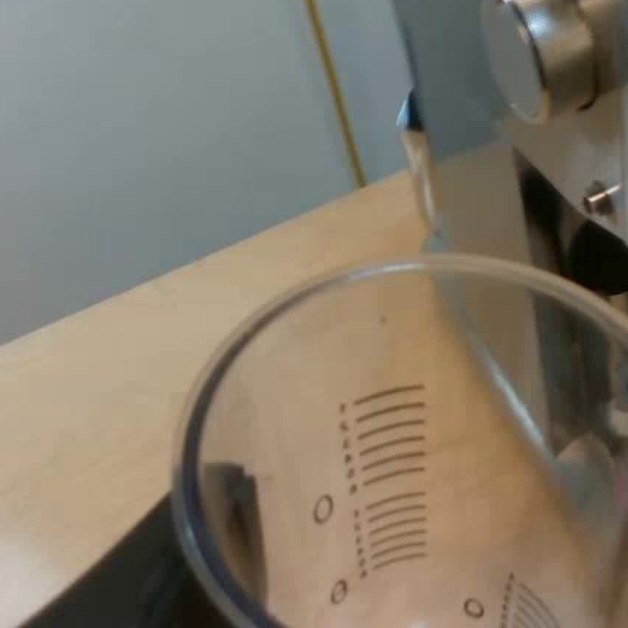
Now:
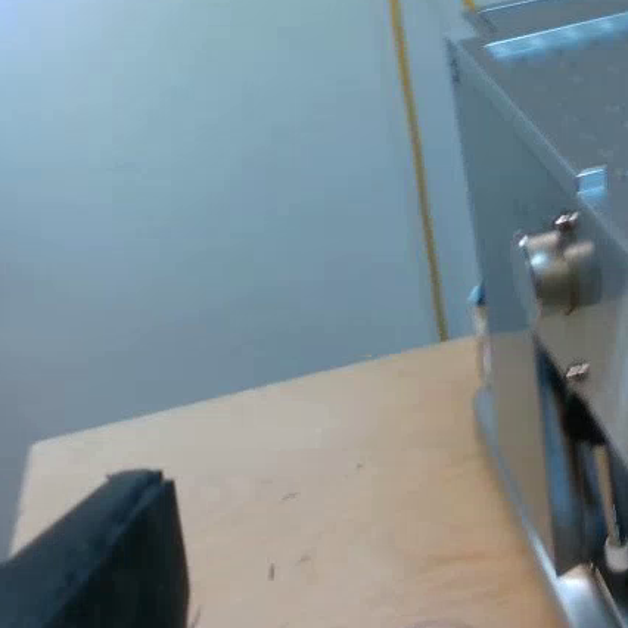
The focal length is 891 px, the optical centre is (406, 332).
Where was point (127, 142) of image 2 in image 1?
out of view
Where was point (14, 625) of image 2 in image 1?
on the gripper
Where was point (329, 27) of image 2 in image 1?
out of view
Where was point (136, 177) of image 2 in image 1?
out of view
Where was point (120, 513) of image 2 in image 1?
on the gripper
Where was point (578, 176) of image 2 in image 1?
out of view
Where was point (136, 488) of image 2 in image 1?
on the gripper
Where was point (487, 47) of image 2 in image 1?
out of view
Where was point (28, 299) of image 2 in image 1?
out of view
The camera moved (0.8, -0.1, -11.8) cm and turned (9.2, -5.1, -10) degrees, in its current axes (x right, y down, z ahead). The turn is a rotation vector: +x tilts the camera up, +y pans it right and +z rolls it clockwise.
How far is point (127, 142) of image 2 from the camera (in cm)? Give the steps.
Same point in image 1: out of view, so can't triangulate
Depth by eye ≈ 110.1 cm
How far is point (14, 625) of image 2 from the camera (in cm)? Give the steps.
Same point in image 1: it moves with the camera, so can't triangulate
Depth by eye ≈ 8.0 cm
